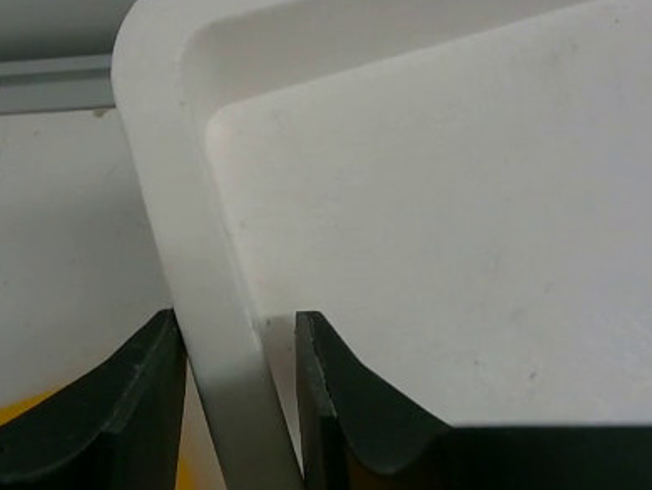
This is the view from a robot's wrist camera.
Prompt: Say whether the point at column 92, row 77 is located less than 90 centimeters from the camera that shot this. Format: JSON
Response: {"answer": true}

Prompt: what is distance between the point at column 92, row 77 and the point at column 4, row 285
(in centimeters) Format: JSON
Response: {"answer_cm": 15.8}

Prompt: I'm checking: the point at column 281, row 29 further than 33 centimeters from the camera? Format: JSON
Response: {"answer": false}

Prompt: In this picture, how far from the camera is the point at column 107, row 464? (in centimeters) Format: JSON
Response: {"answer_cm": 6.9}

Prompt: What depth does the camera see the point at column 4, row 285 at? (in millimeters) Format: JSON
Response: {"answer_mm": 388}

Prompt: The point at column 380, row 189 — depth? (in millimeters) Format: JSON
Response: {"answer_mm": 161}

